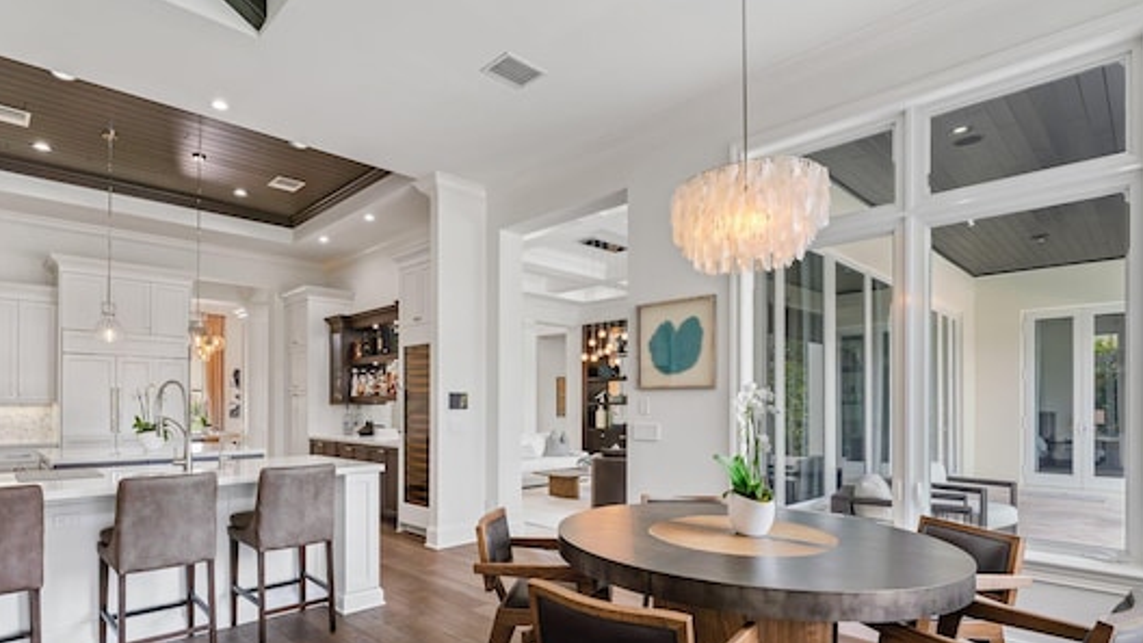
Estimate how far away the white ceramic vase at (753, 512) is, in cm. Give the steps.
Edge pixels: (727, 515), (775, 515)
Physical size ≈ 18.2 cm
Size in pixels = 775 - 727 = 48 px
Focal length ≈ 620 px
Distance = focal length * physical size / size in pixels = 620 * 18.2 / 48 = 235.1 cm
